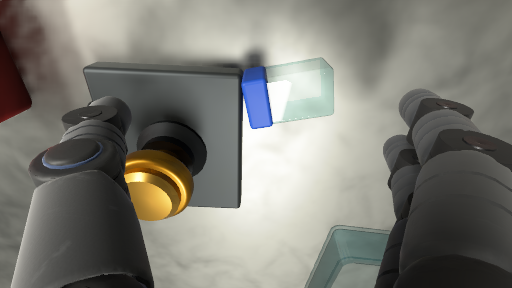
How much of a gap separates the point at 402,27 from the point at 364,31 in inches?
1.09

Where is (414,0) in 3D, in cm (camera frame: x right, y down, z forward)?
(11.2, -10.2, 17.5)

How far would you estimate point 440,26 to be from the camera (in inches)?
7.22

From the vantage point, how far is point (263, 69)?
18.9cm

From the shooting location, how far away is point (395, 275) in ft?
0.250

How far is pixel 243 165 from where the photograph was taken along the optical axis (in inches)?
9.94

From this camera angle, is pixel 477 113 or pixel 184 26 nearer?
pixel 184 26

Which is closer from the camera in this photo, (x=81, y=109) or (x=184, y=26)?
(x=81, y=109)

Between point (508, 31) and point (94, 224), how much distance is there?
0.917 feet

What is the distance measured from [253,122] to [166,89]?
0.234 ft

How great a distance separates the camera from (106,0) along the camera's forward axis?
178mm

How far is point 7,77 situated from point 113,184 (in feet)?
0.650

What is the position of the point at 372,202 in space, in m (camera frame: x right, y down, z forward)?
(0.130, 0.065, 0.276)

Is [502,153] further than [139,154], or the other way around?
[139,154]

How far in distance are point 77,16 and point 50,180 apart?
164 mm

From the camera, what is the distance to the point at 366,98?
0.213 metres

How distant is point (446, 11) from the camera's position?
0.585ft

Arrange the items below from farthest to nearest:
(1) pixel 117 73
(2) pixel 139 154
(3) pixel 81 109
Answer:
(1) pixel 117 73 → (2) pixel 139 154 → (3) pixel 81 109

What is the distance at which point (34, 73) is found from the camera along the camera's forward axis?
20.7 centimetres

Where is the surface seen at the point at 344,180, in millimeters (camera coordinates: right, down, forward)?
(93, 38, 260)

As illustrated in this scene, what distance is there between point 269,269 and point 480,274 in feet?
1.115

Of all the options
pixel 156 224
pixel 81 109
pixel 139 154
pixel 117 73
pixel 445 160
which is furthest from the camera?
pixel 156 224

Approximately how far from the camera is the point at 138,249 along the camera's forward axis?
0.065 meters
